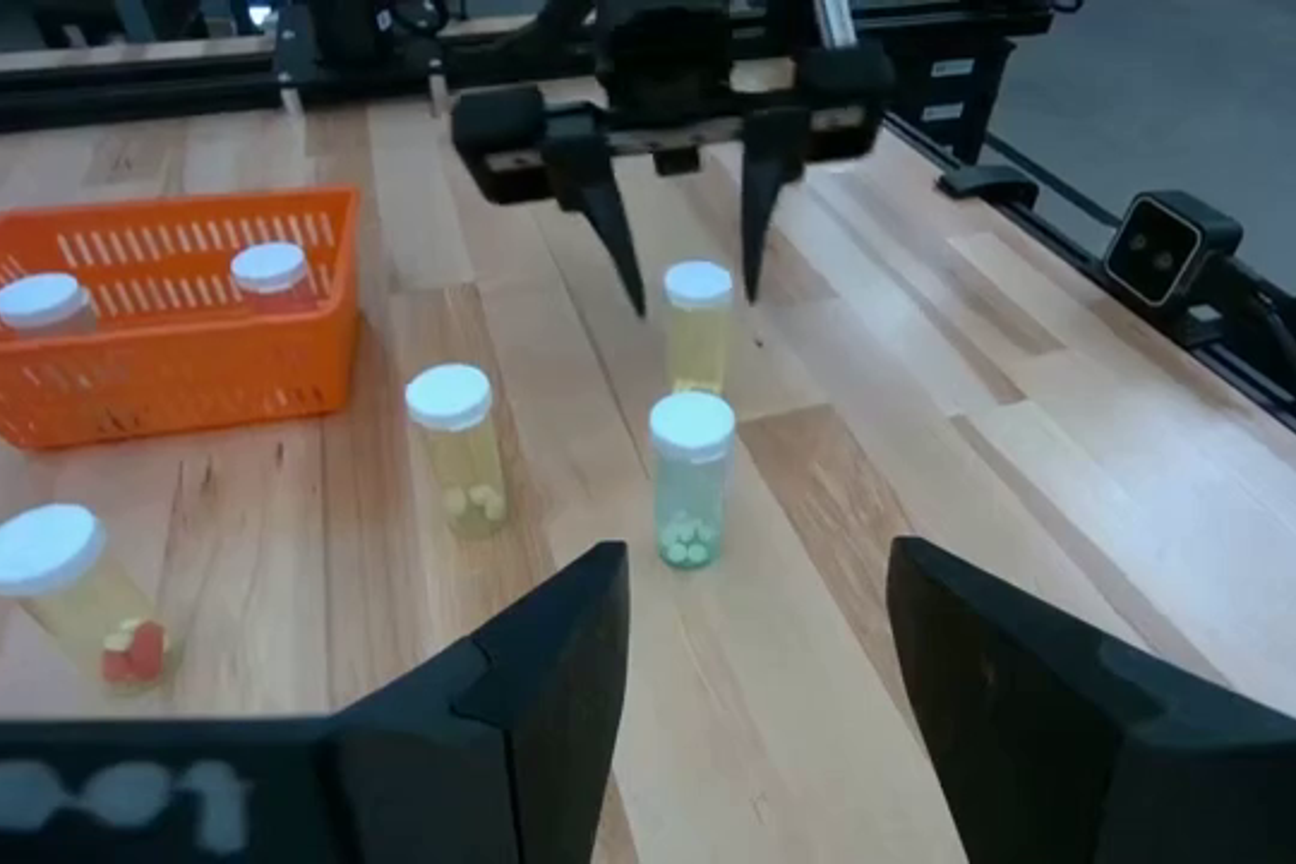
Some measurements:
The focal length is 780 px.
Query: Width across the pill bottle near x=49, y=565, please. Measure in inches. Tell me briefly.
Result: 1.0 inches wide.
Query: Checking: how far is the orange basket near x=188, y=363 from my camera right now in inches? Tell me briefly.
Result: Roughly 11.4 inches.
